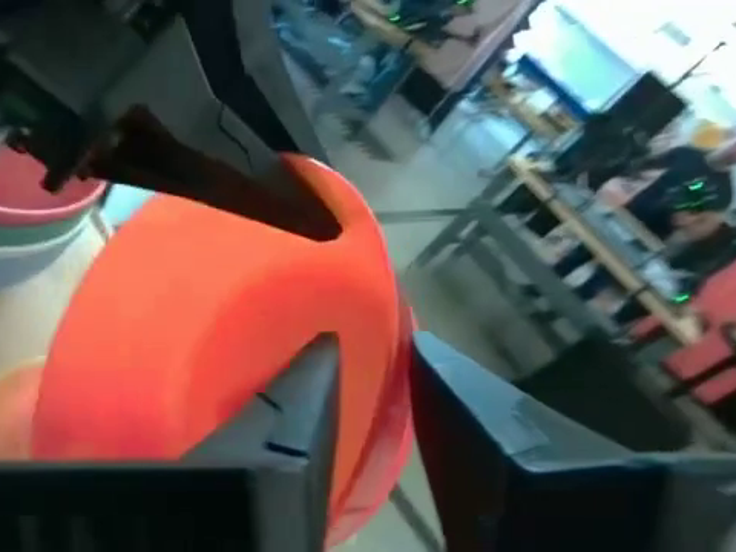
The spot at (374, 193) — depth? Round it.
3.44 metres

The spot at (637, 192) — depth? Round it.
2.91 metres

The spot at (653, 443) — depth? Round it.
2.20 metres

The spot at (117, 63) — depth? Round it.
0.09 metres

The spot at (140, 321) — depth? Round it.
0.15 metres

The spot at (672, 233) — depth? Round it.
2.92 metres

